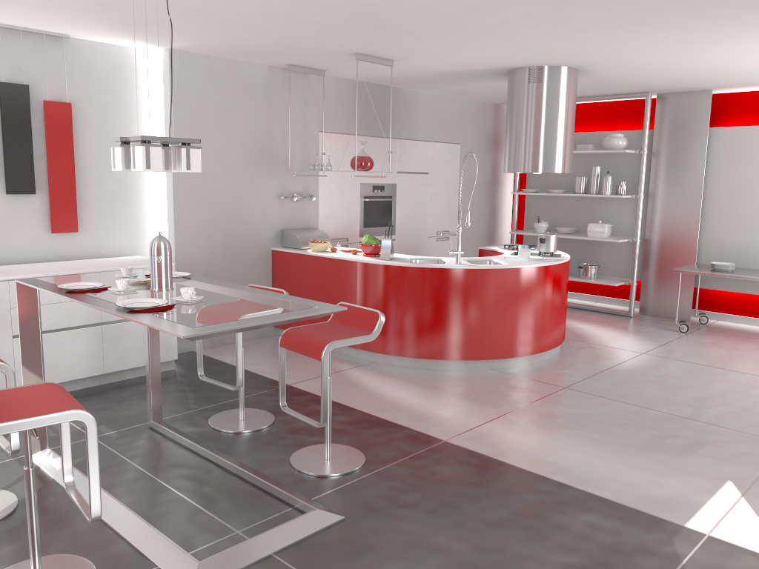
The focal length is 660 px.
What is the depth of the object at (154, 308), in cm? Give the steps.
Endpoints: (126, 312), (175, 306)
Actual span ≈ 20.5 cm
Span in pixels = √((175 - 126)² + (312 - 306)²) = 49 px
Depth = focal length × actual span / span in pixels = 660 × 20.5 / 49 = 276.1 cm
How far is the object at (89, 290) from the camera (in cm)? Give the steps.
Endpoints: (65, 292), (108, 289)
Actual span ≈ 20.5 cm
Span in pixels = √((108 - 65)² + (292 - 289)²) = 43 px
Depth = focal length × actual span / span in pixels = 660 × 20.5 / 43 = 314.7 cm
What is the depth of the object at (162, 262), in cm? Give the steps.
Endpoints: (159, 234), (162, 291)
Actual span ≈ 28.0 cm
Span in pixels = √((162 - 159)² + (291 - 234)²) = 57 px
Depth = focal length × actual span / span in pixels = 660 × 28.0 / 57 = 324.2 cm
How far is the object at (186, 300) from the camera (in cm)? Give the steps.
Endpoints: (172, 298), (202, 299)
Actual span ≈ 13.4 cm
Span in pixels = √((202 - 172)² + (299 - 298)²) = 30 px
Depth = focal length × actual span / span in pixels = 660 × 13.4 / 30 = 294.8 cm
